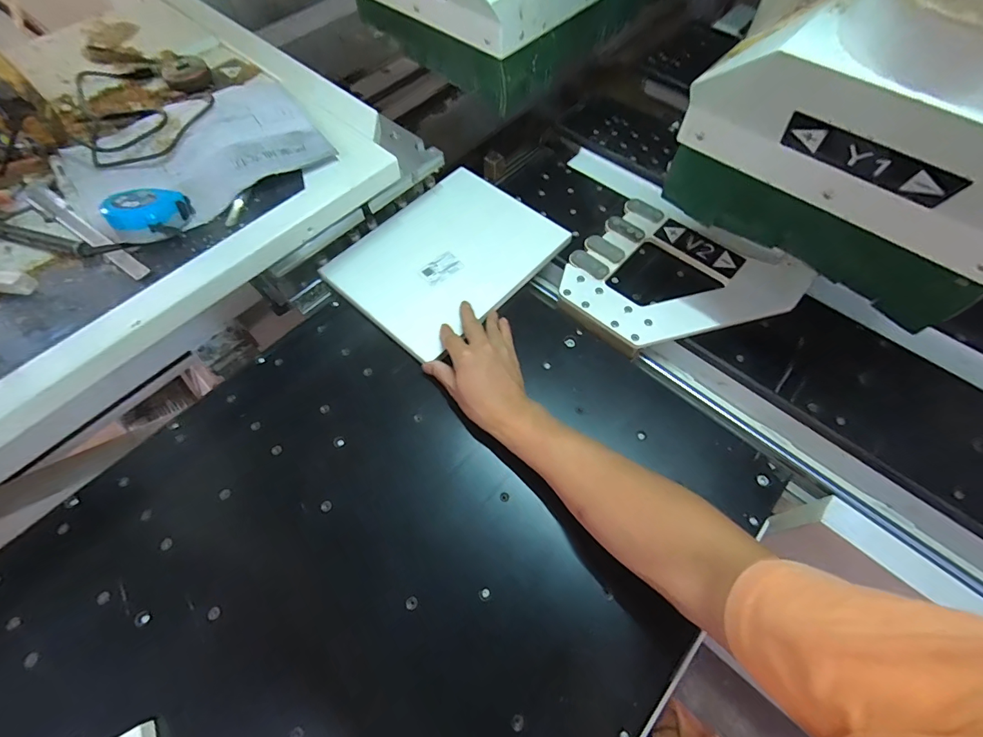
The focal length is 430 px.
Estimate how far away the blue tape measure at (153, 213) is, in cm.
47.3
